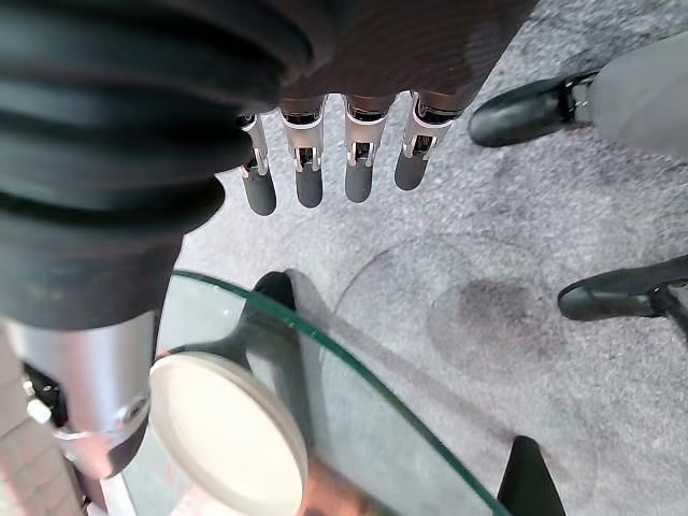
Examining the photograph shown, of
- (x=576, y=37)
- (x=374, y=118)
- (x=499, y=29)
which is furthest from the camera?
(x=576, y=37)

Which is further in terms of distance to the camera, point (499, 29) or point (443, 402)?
point (443, 402)

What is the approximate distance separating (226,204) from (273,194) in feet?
2.145

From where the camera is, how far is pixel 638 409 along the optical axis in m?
0.595

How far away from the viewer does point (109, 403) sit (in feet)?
0.203

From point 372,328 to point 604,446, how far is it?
19.12 inches

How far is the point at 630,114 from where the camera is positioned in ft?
0.778

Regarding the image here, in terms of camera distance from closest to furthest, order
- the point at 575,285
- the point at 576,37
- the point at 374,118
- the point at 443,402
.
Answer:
the point at 374,118 → the point at 576,37 → the point at 575,285 → the point at 443,402

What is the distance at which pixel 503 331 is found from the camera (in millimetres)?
631

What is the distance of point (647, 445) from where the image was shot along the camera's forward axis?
2.015 ft

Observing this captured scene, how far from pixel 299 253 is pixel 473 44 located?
2.254ft

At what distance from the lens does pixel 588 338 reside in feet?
1.897

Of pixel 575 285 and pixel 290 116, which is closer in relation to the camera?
pixel 290 116

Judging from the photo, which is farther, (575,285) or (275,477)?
(575,285)

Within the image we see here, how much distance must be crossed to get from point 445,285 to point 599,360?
281 mm

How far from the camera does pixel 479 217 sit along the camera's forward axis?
565 mm

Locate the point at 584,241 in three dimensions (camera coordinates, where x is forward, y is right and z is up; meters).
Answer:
(0.522, 0.389, 0.050)

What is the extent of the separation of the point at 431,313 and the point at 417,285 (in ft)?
0.216

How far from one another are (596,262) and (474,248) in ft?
0.568

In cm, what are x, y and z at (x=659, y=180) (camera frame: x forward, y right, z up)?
(46.2, 44.9, 12.8)

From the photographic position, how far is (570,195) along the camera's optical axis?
1.657 ft

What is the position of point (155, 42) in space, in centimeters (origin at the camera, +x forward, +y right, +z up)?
(3.9, -2.0, 2.6)

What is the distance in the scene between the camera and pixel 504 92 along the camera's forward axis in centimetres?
48.0
